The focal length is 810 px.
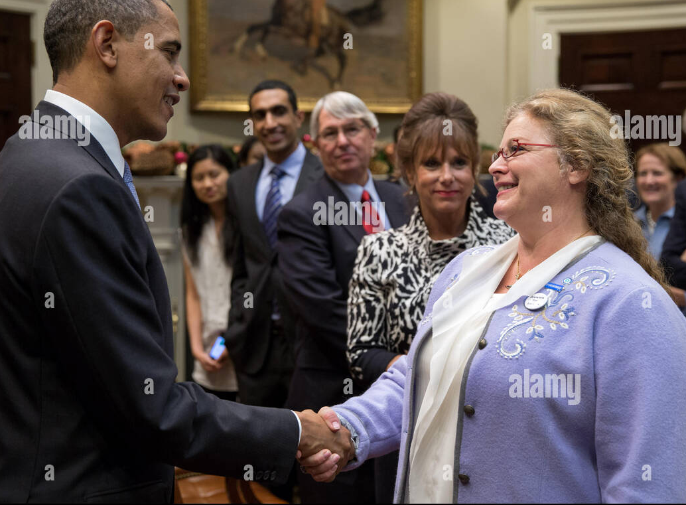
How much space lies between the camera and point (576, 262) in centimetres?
166

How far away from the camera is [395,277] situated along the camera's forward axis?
7.97ft

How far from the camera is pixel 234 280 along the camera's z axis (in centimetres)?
404

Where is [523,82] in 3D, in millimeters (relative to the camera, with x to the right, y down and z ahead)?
(1660, -1560, 7444)

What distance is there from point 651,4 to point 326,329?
5543 millimetres

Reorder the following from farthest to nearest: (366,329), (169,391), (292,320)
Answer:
(292,320), (366,329), (169,391)

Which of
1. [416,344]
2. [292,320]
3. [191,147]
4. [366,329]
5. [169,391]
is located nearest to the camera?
[169,391]

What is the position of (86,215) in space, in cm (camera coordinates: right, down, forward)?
(-45, -7, 143)

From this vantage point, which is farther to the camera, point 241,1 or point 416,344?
point 241,1

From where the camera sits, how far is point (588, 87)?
7272 millimetres

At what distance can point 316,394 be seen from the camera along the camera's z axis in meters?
2.93

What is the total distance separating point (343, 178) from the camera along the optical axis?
10.6 feet

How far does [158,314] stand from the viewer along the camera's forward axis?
160cm

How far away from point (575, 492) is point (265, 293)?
8.00ft

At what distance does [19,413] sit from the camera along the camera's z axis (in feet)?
4.76

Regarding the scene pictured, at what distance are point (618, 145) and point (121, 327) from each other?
1090 mm

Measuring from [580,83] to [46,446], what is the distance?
6.71 meters

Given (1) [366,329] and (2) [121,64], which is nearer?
(2) [121,64]

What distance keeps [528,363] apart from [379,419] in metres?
0.64

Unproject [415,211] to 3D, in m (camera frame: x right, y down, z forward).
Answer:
(0.23, -0.13, 2.56)

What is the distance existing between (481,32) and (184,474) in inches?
227

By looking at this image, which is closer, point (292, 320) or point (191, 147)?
point (292, 320)

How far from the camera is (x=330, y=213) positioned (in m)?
3.10
